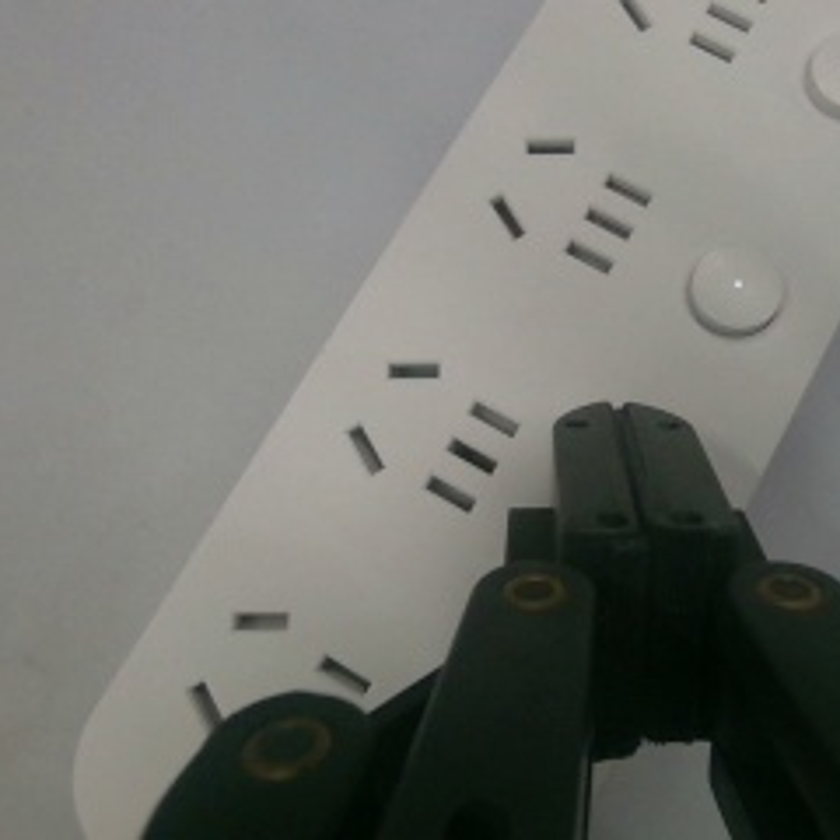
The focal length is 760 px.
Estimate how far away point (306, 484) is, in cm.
11.1
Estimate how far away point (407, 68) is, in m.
0.158
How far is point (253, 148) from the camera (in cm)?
15.4
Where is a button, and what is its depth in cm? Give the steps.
Position in the image: (736, 292)
Edges: (687, 294), (782, 294)
Size in the image = 782 − 687 = 95 px
Actual size ≈ 1.4 cm
Distance = focal length × actual size / size in the image = 760 × 1.4 / 95 = 11.2 cm
